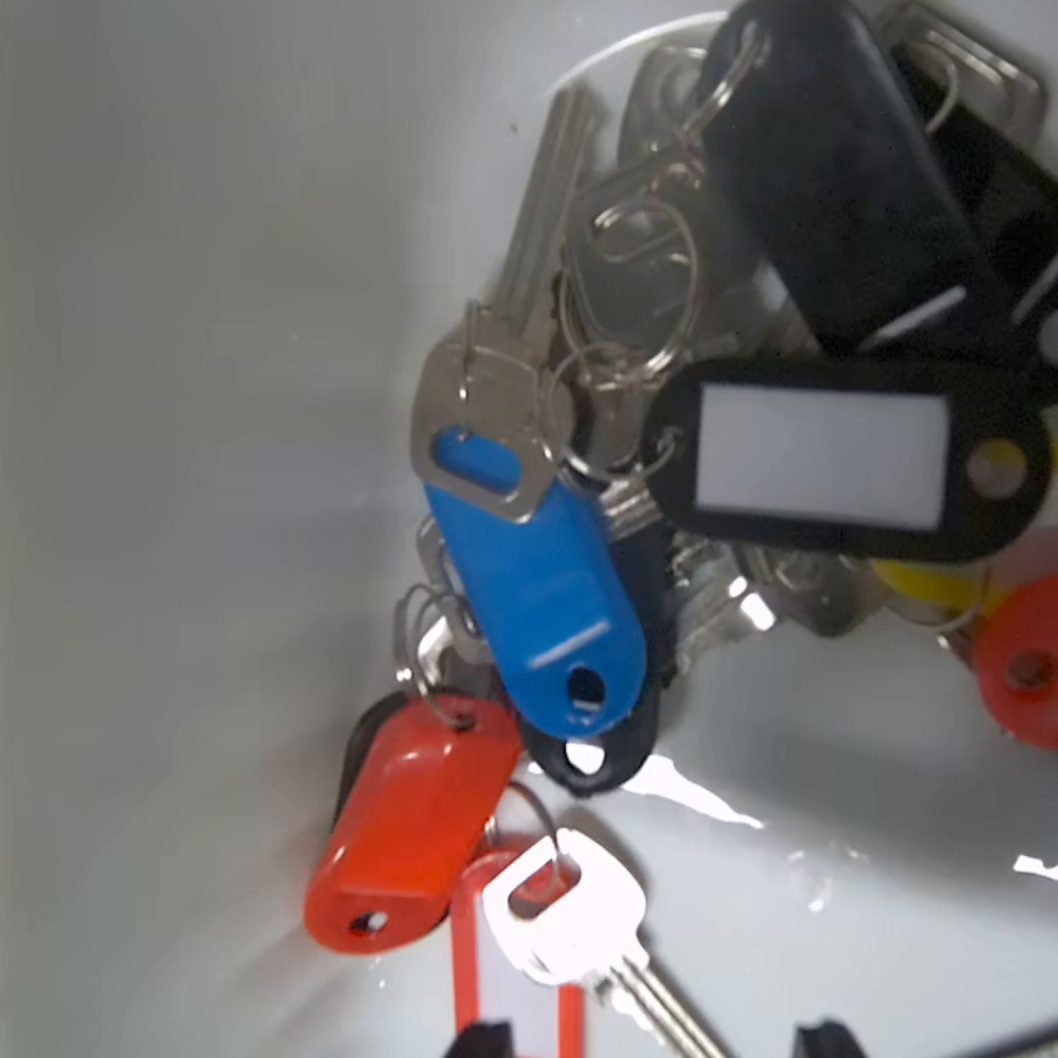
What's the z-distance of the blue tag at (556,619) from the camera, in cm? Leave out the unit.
11.8
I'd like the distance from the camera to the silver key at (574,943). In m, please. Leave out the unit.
0.138
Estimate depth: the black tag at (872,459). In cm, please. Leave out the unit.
10.3
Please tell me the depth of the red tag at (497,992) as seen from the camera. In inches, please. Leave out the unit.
5.7
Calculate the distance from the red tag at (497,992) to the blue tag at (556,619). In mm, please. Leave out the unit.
67
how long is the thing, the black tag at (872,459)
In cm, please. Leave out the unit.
4.7
